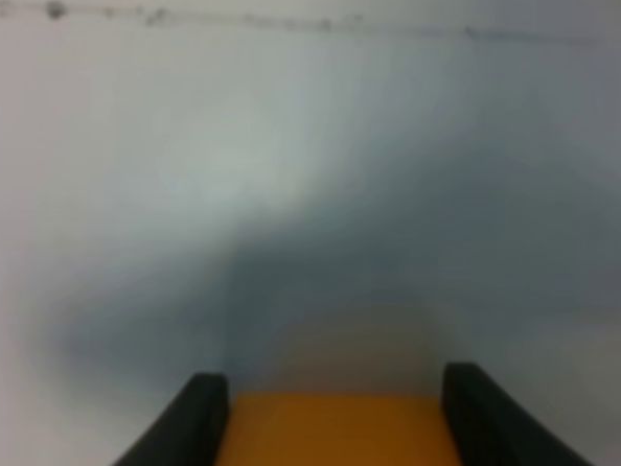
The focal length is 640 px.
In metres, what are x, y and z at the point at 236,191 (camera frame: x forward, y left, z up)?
(0.119, 0.014, 0.008)

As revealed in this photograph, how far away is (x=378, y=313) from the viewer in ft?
0.399

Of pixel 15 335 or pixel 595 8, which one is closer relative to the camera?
pixel 595 8

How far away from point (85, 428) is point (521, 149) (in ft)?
0.279

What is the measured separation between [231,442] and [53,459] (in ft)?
0.118

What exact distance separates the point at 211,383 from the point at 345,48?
65mm

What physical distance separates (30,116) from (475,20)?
0.270ft

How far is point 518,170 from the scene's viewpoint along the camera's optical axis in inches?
4.49

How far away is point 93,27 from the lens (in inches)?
4.57

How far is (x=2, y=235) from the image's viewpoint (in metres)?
0.125

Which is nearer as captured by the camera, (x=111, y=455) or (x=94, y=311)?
(x=111, y=455)

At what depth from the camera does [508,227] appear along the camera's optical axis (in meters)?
0.116

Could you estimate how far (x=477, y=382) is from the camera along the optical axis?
11.4 centimetres

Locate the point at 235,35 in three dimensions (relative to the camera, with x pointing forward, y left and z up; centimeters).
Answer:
(11.4, 1.3, 3.5)

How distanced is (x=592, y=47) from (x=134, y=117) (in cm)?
8.1

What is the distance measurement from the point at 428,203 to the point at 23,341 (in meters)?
0.085

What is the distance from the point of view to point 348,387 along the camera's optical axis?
0.125 meters

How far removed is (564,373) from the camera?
0.397 ft

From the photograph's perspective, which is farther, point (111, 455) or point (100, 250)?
point (100, 250)

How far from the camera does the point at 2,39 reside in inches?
4.64

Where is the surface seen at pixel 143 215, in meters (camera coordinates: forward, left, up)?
(0.122, 0.032, 0.003)
